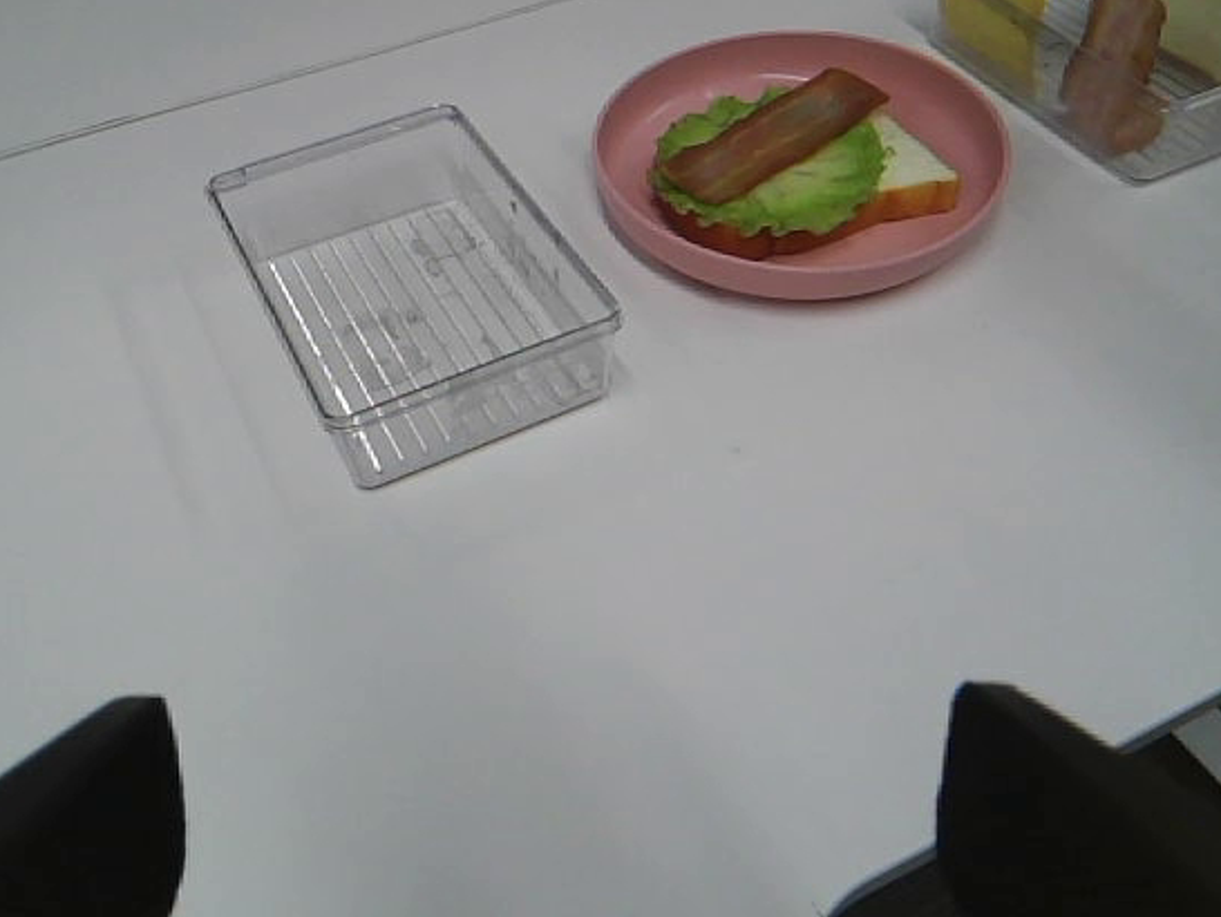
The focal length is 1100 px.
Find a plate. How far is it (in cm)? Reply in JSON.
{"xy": [942, 110], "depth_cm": 59.2}
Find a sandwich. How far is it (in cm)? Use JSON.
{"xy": [797, 168], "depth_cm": 55.2}
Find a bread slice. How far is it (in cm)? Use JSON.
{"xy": [915, 180], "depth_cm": 54.8}
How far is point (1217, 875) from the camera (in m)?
0.080
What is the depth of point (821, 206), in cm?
53.5
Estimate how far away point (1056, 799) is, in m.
0.097
